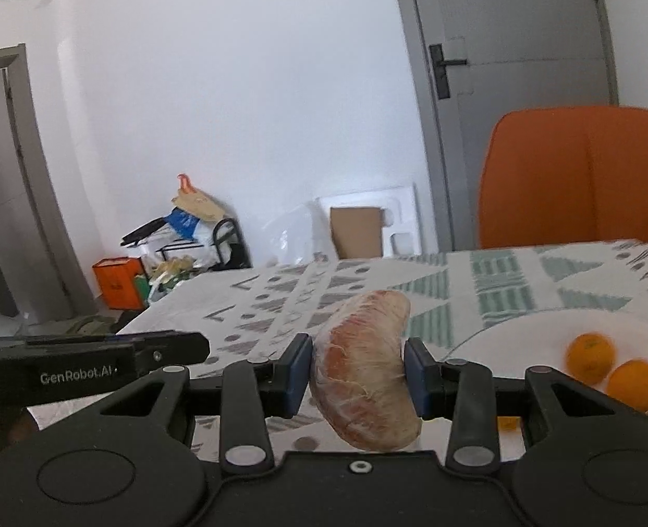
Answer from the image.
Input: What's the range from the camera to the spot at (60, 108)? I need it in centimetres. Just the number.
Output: 208.1
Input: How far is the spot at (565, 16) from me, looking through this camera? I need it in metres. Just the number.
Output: 1.107
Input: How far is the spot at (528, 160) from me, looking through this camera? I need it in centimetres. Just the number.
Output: 60.3
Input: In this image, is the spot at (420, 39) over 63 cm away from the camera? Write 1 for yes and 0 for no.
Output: 1
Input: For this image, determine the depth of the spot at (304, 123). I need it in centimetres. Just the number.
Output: 168.9
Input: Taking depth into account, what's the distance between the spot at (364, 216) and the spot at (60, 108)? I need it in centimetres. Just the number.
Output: 222.2
